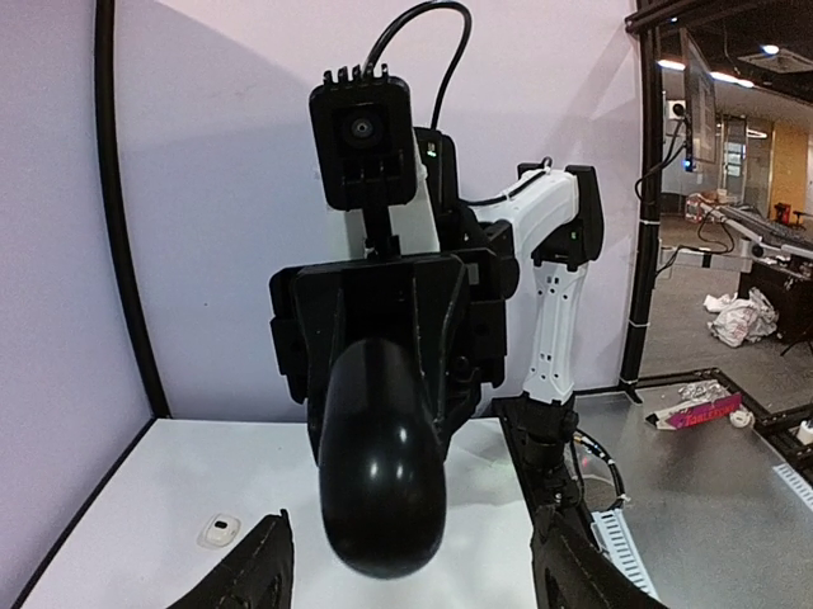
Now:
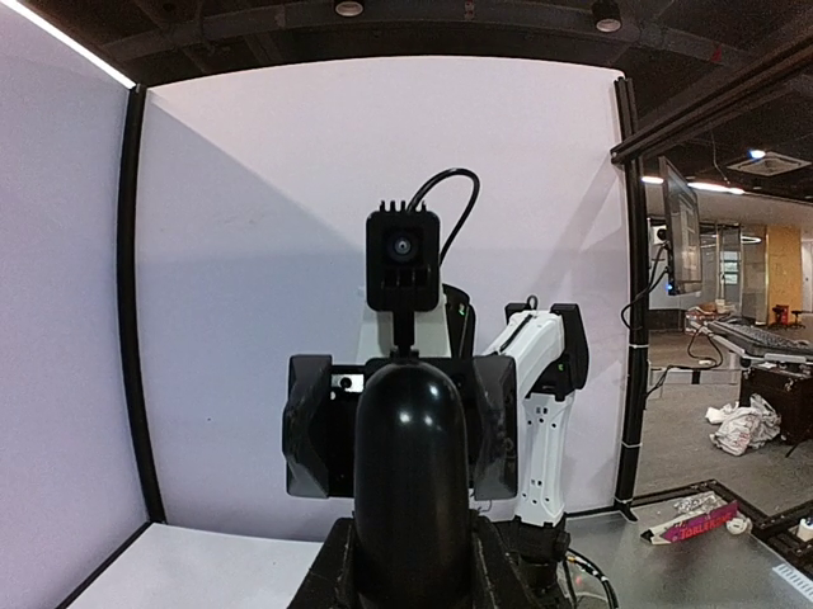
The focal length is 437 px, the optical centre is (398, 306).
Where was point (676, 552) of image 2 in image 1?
[680, 439]
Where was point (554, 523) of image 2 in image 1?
[562, 401]
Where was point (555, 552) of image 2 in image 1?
[563, 432]
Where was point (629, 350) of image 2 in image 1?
[639, 226]
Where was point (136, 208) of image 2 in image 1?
[114, 96]
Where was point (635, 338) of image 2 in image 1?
[647, 213]
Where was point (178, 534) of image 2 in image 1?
[183, 429]
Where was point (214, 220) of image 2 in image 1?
[197, 96]
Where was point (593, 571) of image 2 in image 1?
[600, 453]
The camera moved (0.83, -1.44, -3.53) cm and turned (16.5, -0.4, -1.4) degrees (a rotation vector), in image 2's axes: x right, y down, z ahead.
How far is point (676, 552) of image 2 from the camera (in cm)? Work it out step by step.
Match in image 1: (680, 439)
Lens distortion: too large to triangulate
Depth by eye ≈ 58.0 cm
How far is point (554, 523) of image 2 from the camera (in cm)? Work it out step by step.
Match in image 1: (562, 401)
Lens distortion: too large to triangulate
Depth by eye ≈ 52.5 cm
